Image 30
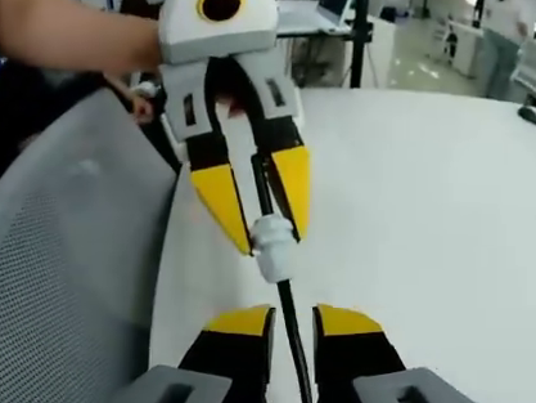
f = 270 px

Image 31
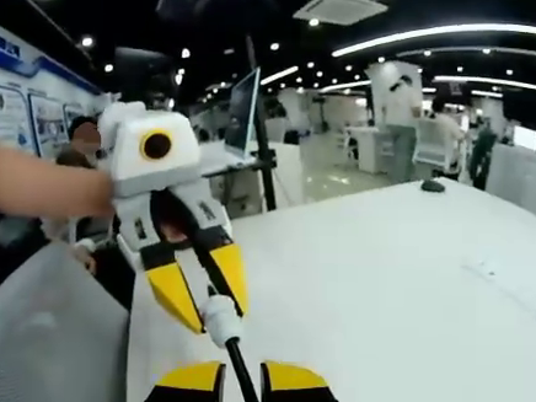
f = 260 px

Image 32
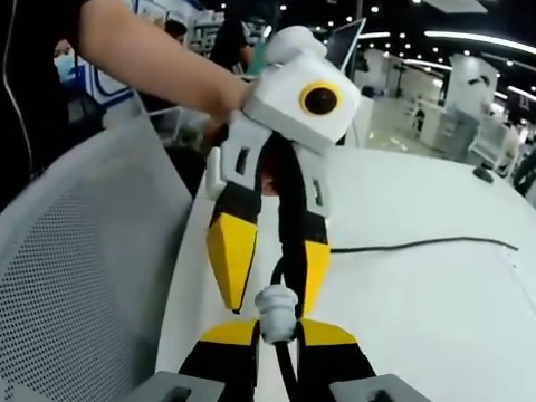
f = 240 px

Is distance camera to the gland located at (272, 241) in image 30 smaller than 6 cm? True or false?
False.

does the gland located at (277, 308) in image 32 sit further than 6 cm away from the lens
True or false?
True.

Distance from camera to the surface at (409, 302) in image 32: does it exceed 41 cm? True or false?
False.

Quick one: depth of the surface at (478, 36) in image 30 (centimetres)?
244.5 cm.

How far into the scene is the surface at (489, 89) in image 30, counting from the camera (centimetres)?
Looks like 231.5 cm.

